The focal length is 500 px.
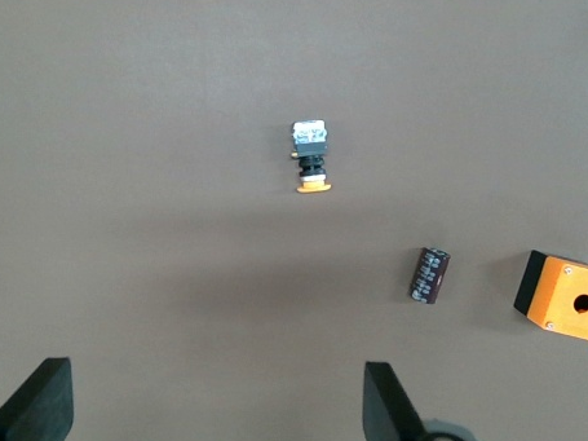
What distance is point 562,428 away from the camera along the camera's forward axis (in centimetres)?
67.8

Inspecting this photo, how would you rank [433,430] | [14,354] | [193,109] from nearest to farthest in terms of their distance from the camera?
[433,430], [193,109], [14,354]

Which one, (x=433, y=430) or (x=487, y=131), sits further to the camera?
(x=487, y=131)

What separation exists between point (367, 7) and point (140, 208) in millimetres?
349

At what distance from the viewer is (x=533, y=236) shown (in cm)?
62.4

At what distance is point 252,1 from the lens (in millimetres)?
544

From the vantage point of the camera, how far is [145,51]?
1.787 feet

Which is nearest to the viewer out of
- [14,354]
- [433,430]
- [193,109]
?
[433,430]

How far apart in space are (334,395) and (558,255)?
32.3 cm

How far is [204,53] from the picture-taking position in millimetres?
551

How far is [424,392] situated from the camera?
0.654m

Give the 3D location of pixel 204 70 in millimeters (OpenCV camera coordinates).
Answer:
(-102, -171, 554)

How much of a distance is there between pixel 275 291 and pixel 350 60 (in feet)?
0.937

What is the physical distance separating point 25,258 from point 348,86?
43.4 cm

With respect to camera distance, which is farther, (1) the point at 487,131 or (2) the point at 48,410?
(1) the point at 487,131

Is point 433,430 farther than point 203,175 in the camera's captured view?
No

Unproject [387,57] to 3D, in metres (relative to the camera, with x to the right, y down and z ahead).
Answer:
(0.105, -0.186, 0.568)

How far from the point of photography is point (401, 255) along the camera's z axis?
0.616 m

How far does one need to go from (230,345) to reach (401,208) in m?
0.266

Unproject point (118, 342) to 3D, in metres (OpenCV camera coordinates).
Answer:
(-0.217, 0.150, 0.610)

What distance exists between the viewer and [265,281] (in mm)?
609

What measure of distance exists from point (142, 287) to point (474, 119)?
0.440 metres

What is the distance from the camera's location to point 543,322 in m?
0.583
